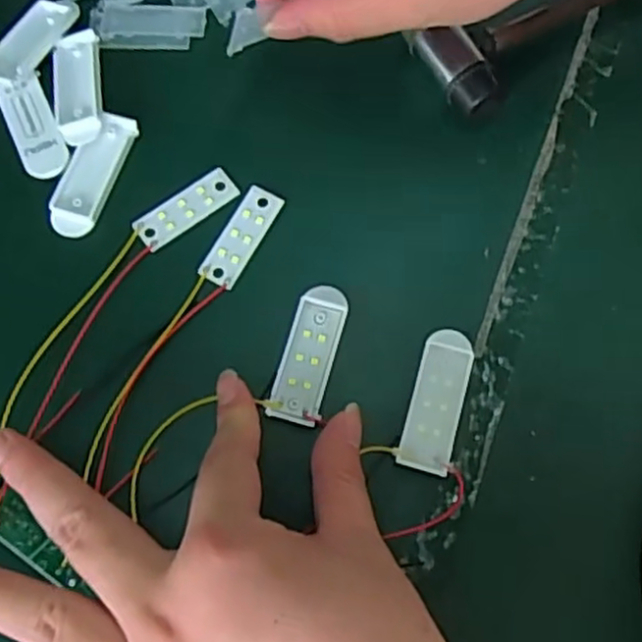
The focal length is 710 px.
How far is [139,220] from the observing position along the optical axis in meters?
0.308

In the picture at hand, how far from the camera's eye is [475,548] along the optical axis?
26.8 centimetres

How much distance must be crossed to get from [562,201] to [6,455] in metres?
0.246

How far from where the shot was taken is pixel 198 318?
296 mm

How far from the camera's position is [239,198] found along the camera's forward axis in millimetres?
311

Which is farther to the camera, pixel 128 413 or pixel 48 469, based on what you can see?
pixel 128 413

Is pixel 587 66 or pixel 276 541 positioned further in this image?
pixel 587 66

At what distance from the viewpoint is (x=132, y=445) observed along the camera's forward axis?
0.911 ft

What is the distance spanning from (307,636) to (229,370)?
0.116 meters

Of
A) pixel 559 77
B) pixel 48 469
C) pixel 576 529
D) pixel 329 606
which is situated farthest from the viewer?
pixel 559 77

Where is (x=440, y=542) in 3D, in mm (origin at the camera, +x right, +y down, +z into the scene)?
(45, 83, 269)

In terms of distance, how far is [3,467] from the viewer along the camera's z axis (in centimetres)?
24.4

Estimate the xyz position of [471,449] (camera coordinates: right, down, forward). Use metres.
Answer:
(0.059, 0.050, 0.280)

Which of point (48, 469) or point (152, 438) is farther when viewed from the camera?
point (152, 438)

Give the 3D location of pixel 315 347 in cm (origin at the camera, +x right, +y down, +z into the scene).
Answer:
(-0.2, 1.1, 28.9)

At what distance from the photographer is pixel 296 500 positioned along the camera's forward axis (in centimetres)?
26.8

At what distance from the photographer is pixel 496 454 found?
280mm

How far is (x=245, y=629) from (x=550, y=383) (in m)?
0.156

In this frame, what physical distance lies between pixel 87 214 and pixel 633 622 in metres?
0.268

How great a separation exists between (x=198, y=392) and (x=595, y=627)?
0.564 feet

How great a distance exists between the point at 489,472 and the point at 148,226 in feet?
0.572

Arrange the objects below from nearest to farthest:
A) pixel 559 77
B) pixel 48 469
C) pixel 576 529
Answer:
1. pixel 48 469
2. pixel 576 529
3. pixel 559 77

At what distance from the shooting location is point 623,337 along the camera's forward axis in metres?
0.291
